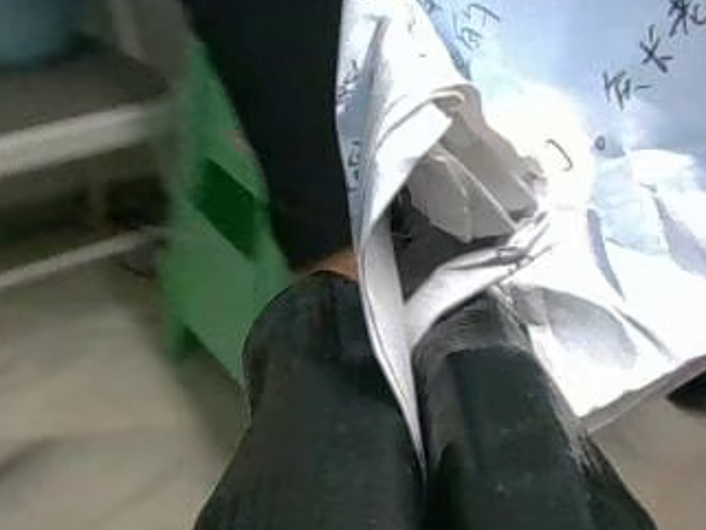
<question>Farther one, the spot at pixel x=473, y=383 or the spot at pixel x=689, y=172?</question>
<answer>The spot at pixel x=689, y=172</answer>
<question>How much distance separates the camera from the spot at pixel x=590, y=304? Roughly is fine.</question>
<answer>100 millimetres</answer>
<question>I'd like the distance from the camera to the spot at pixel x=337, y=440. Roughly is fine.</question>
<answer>62 millimetres</answer>
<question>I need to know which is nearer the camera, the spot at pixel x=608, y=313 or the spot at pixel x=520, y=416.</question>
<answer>The spot at pixel x=520, y=416</answer>
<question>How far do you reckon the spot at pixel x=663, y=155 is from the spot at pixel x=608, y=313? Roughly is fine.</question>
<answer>29 millimetres</answer>
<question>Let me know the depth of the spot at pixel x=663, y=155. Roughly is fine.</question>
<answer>118 millimetres</answer>
